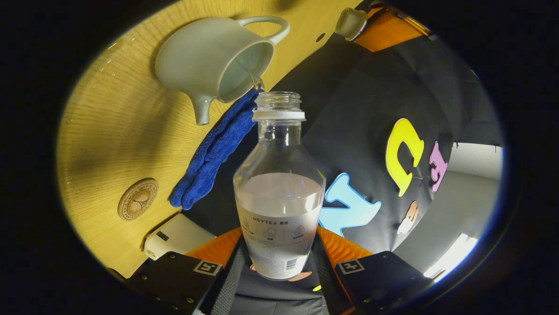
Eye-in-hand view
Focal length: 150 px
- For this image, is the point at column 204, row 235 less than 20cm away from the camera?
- No.
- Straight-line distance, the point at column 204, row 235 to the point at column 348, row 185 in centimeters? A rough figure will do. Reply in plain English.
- They're about 49cm apart.
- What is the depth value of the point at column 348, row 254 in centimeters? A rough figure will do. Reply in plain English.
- The depth is 7cm.
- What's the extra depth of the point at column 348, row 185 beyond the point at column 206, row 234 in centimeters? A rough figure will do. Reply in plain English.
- It's 11cm farther away.
